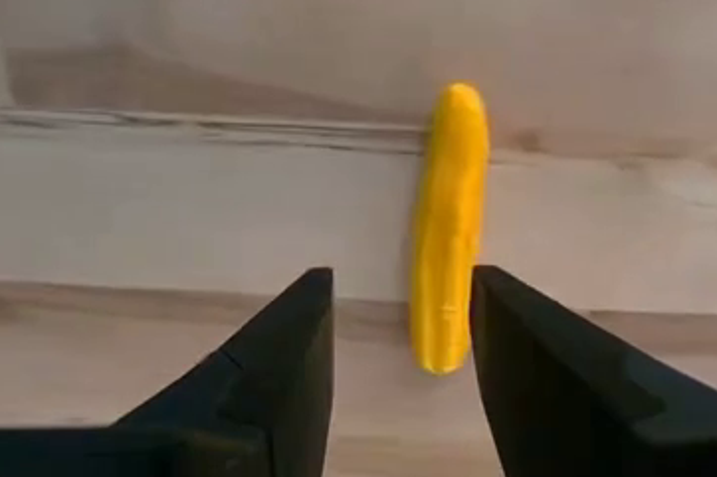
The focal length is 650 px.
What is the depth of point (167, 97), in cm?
13.2
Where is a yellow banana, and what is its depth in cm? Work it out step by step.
Pixel: (448, 204)
Edge pixels: (414, 224), (477, 231)
Apparent size = √((477 - 414)² + (231 - 224)²) = 63 px
Actual size ≈ 1.3 cm
Distance = focal length × actual size / apparent size = 650 × 1.3 / 63 = 13.4 cm
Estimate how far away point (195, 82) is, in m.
0.130
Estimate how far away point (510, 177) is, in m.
0.137
